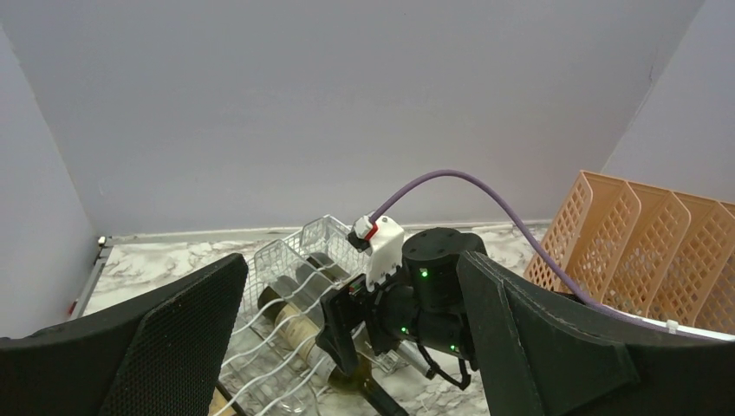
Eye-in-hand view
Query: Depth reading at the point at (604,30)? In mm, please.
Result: 724 millimeters
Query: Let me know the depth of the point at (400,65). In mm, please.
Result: 683 millimeters
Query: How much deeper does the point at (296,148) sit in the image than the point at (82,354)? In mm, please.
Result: 682 millimeters
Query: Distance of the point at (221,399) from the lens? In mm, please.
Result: 472 millimeters
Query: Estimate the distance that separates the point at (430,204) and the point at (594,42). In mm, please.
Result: 471 millimeters
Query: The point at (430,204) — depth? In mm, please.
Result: 914 millimeters
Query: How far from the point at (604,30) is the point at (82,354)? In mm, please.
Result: 913 millimeters
